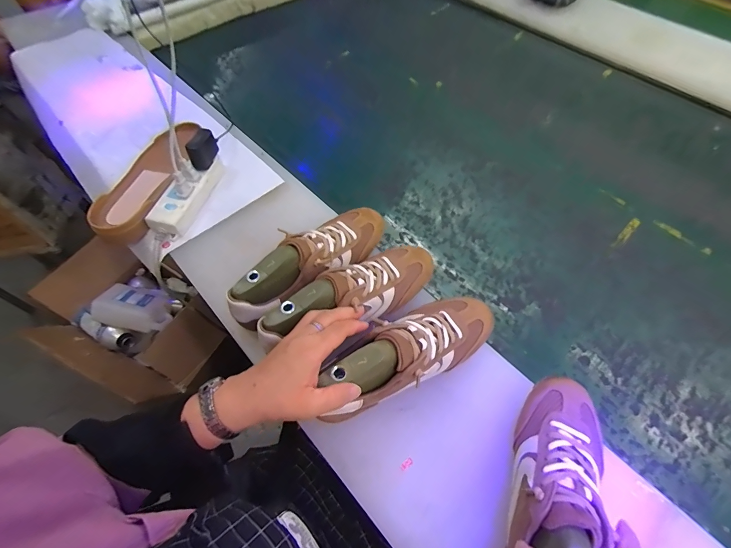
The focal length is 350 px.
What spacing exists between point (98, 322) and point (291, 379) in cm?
97.4

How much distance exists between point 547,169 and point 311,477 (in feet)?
2.274

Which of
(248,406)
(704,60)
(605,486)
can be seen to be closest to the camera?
(248,406)

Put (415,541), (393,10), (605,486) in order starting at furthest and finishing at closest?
(393,10)
(605,486)
(415,541)

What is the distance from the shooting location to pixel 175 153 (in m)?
0.529

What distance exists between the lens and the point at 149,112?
690 millimetres

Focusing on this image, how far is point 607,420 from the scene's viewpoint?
46.1cm

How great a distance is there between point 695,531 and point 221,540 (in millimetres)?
450

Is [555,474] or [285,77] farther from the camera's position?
[285,77]

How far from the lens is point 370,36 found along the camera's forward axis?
981mm

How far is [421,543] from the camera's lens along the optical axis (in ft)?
1.162

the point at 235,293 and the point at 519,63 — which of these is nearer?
the point at 235,293

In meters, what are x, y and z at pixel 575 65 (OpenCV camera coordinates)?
(0.546, -0.541, 0.917)

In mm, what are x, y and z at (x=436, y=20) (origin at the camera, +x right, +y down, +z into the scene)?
(209, -744, 1036)

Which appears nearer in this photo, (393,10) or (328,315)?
(328,315)

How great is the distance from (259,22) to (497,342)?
1126 millimetres

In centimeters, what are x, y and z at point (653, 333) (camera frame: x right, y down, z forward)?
(43.7, 9.1, 53.4)

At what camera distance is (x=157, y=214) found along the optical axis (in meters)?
0.546

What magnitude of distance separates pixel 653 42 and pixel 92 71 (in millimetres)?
1425

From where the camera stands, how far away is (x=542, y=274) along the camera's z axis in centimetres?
58.0

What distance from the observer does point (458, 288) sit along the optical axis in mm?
560

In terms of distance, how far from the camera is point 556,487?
1.028 feet

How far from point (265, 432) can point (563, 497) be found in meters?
0.488
